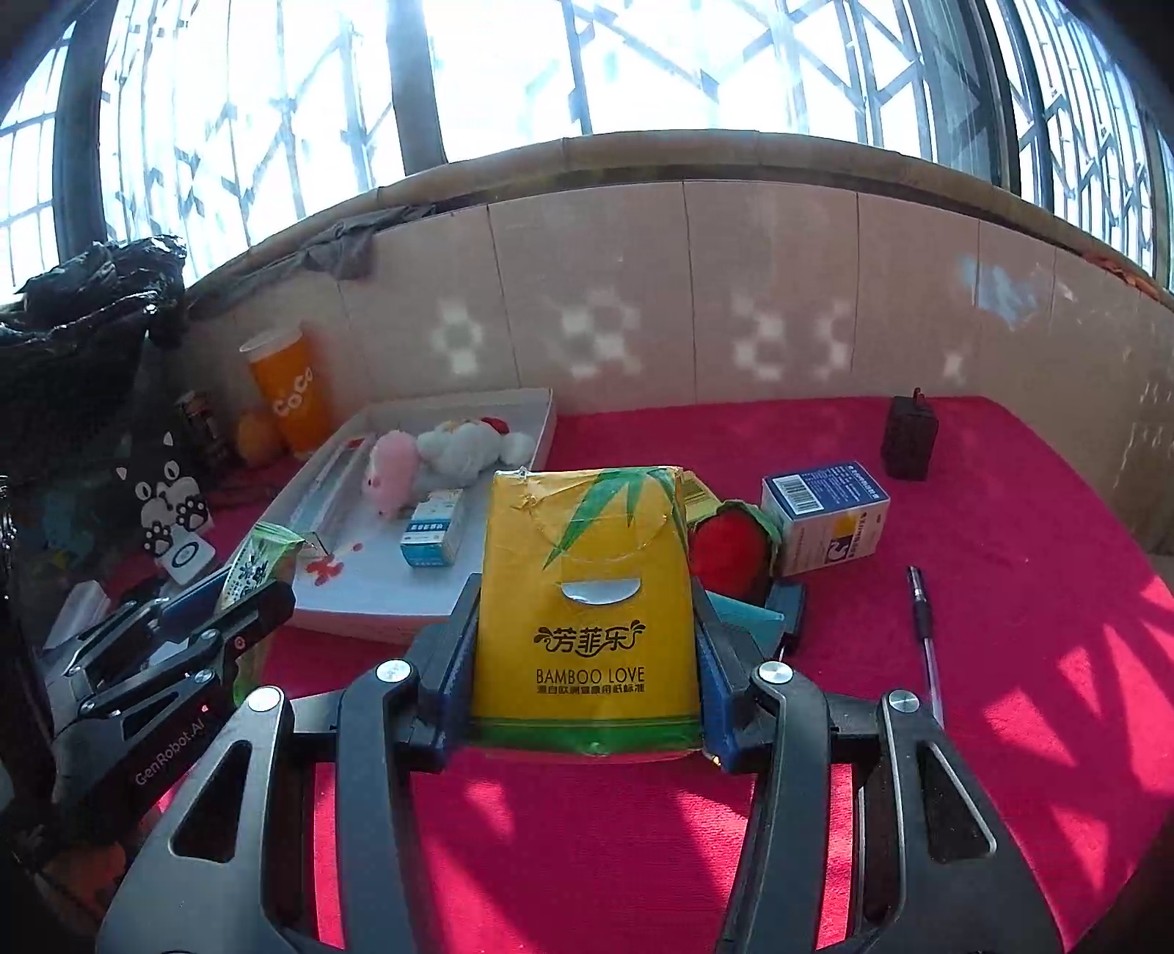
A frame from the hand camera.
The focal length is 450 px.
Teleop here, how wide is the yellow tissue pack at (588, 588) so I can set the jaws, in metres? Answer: The yellow tissue pack at (588, 588): about 0.047 metres.
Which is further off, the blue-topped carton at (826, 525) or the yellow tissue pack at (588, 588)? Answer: The blue-topped carton, I'd say.
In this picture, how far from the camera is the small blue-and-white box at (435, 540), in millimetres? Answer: Approximately 320 millimetres.
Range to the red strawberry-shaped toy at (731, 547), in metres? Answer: It's 0.259 metres away.
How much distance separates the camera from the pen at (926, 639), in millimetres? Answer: Maybe 205 millimetres.
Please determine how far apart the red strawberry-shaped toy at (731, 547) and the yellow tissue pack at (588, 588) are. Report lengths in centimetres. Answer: 18.5 centimetres
